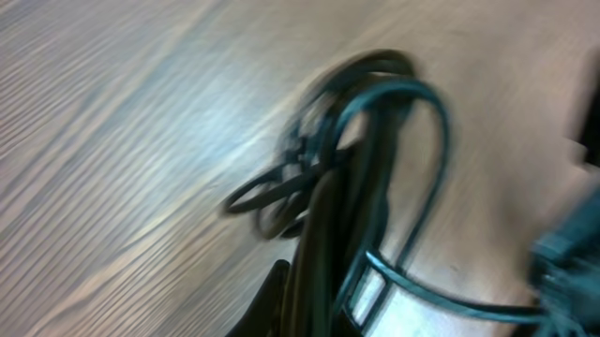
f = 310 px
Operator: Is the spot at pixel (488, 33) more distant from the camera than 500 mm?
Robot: no
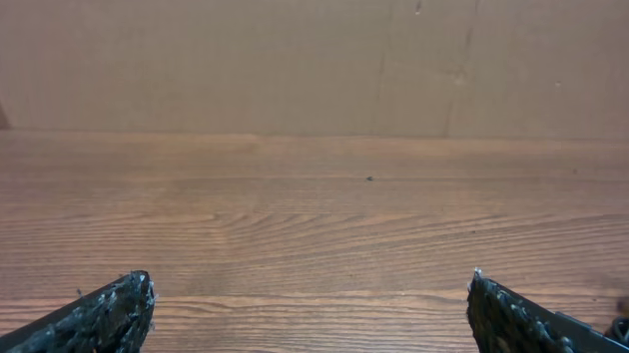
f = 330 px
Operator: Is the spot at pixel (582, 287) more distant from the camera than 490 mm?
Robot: no
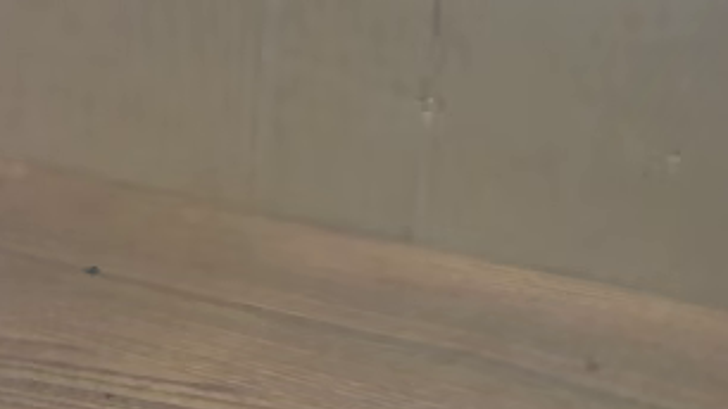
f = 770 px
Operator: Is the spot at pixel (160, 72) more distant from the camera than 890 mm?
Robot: no
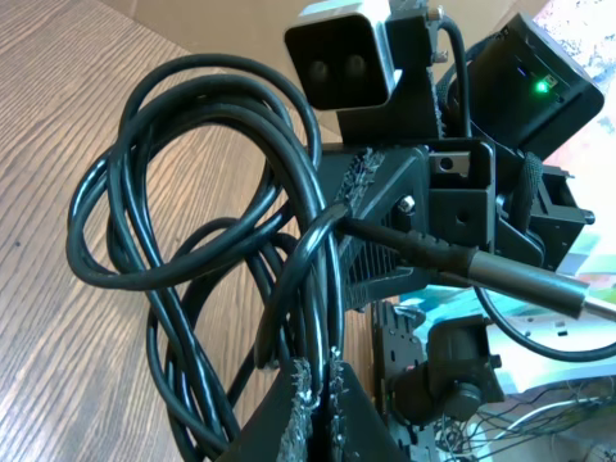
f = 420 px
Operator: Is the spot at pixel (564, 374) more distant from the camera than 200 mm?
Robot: yes
